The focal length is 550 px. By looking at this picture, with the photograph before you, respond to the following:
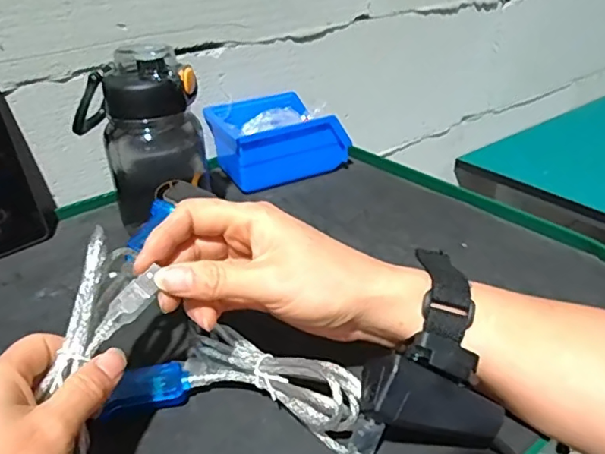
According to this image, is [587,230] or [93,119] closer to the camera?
[93,119]

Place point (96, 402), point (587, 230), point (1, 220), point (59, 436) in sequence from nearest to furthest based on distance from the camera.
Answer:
point (59, 436) → point (96, 402) → point (1, 220) → point (587, 230)

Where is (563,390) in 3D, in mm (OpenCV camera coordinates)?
(136, 85, 285)

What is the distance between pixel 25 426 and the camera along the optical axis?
0.753 ft

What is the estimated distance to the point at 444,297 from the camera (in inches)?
11.62

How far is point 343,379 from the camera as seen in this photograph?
0.989ft

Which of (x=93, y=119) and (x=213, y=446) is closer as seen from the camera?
(x=213, y=446)

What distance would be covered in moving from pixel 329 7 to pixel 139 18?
257 millimetres

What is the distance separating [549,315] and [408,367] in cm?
9.4

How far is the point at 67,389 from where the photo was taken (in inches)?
10.15

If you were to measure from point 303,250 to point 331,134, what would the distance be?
337 millimetres

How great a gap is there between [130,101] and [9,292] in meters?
0.19

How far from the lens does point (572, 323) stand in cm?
30.4

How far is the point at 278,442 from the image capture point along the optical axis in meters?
0.32

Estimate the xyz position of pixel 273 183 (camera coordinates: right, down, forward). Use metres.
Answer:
(-0.032, -0.048, 0.603)

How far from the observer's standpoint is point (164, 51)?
0.46 metres

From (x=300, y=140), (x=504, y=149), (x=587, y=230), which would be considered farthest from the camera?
(x=504, y=149)

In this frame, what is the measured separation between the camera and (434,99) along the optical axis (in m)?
0.92

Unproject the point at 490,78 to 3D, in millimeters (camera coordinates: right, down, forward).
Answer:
(340, -268, 987)

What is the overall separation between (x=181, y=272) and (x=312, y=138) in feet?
1.13

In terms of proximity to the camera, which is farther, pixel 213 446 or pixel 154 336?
pixel 154 336

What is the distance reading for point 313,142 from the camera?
1.978 ft

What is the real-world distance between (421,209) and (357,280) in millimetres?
278
